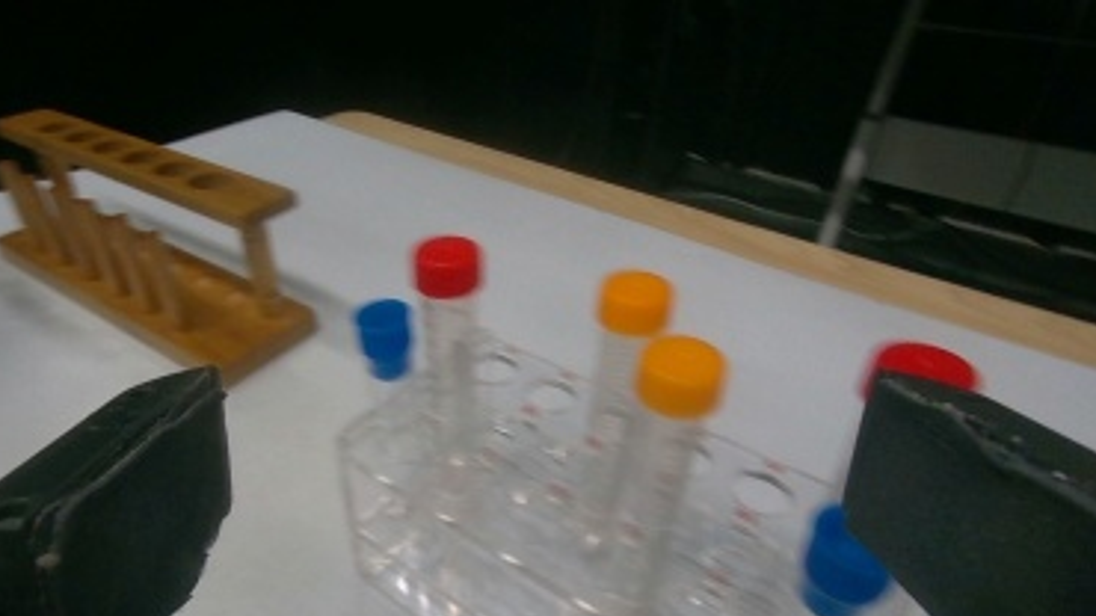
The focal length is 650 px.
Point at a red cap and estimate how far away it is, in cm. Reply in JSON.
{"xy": [445, 256], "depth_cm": 18.2}
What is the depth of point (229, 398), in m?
0.325
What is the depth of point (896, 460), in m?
0.078
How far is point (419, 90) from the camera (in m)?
1.658
